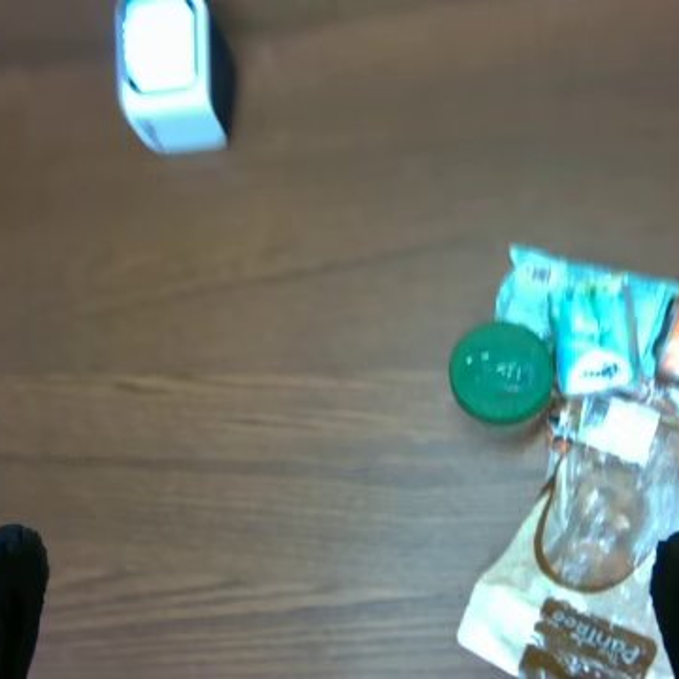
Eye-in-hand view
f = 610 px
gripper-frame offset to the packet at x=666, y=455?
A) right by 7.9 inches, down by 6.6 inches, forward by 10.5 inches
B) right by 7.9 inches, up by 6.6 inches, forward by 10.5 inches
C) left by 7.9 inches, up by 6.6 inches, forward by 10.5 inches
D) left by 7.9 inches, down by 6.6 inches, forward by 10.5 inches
A) right by 7.9 inches, down by 6.6 inches, forward by 10.5 inches
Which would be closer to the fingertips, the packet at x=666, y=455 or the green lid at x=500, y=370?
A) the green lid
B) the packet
A) the green lid
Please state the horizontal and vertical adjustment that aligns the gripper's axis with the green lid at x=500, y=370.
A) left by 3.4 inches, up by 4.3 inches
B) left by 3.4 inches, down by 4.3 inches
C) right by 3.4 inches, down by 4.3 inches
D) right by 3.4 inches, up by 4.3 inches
C) right by 3.4 inches, down by 4.3 inches
